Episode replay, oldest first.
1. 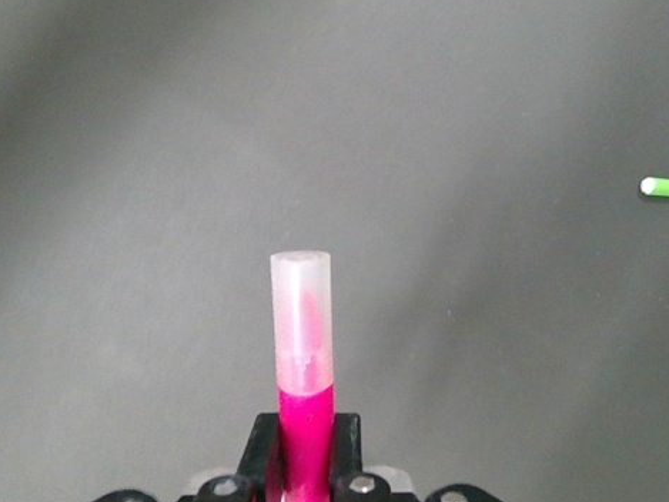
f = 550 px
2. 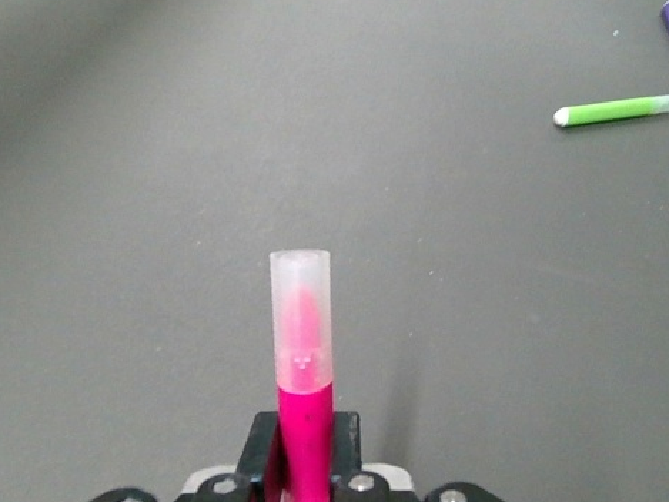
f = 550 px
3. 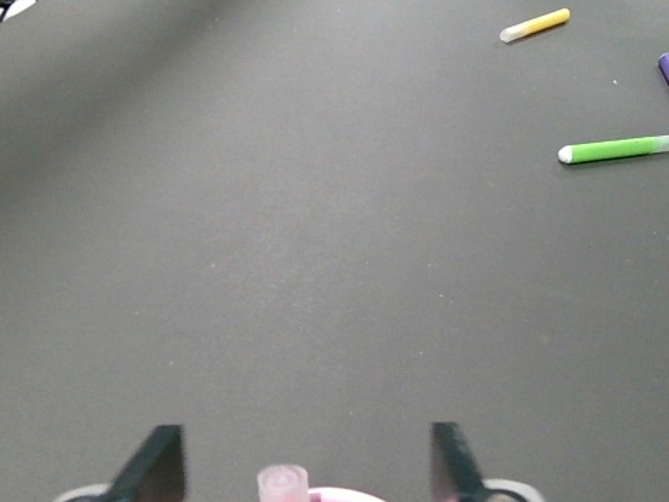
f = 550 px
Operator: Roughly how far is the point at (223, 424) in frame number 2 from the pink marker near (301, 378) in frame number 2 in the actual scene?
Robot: Roughly 17.1 centimetres.
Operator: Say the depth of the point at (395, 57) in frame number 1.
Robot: Roughly 48.3 centimetres.
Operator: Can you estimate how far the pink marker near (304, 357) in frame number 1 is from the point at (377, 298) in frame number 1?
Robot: Roughly 33.6 centimetres.
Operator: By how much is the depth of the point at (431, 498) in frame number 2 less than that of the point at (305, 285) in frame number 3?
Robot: 26.1 centimetres.
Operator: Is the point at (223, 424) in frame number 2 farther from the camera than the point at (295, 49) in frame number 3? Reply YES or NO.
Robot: NO.
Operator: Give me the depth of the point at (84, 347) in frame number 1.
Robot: Roughly 45.6 centimetres.
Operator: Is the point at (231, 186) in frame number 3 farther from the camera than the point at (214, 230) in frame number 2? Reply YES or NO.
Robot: YES.
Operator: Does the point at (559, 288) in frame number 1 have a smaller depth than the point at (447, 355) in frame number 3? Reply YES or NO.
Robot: NO.
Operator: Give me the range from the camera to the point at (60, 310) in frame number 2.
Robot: Roughly 33.1 centimetres.
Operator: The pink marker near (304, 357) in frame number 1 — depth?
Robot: Roughly 14.3 centimetres.
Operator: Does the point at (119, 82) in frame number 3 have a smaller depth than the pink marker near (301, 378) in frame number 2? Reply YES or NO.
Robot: NO.
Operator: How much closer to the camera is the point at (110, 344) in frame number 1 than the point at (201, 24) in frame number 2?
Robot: 7.8 centimetres.
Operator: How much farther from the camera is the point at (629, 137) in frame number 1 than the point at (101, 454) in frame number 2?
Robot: 21.7 centimetres.
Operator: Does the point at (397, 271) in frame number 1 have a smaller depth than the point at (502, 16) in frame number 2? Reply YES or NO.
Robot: YES.
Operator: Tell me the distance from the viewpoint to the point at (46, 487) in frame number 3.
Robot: Roughly 26.8 centimetres.
